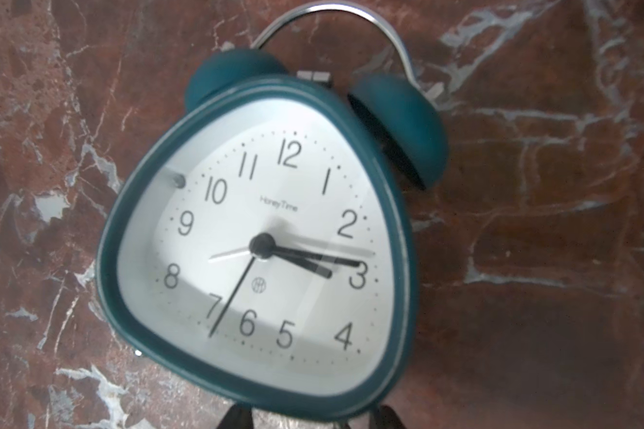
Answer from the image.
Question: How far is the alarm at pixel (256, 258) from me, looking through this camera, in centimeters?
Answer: 8.8 cm

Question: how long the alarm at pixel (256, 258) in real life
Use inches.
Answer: 5.4 in

